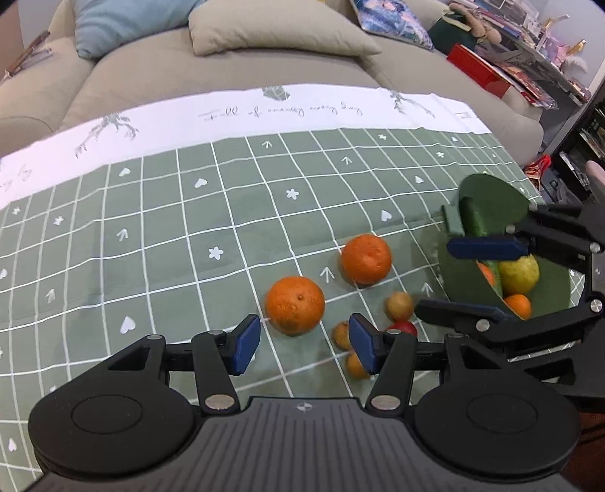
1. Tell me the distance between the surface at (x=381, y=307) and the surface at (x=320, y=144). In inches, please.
Roughly 9.4 inches
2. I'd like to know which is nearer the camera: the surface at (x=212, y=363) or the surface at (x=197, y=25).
The surface at (x=212, y=363)
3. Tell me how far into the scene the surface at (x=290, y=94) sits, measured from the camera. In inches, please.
Roughly 17.3 inches
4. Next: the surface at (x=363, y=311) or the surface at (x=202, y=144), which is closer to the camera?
The surface at (x=363, y=311)
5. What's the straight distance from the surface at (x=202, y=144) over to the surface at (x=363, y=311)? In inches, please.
Roughly 11.3 inches
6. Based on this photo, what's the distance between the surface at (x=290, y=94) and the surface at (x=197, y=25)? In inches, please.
Roughly 13.2 inches
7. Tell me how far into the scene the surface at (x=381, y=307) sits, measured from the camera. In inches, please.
Roughly 10.2 inches
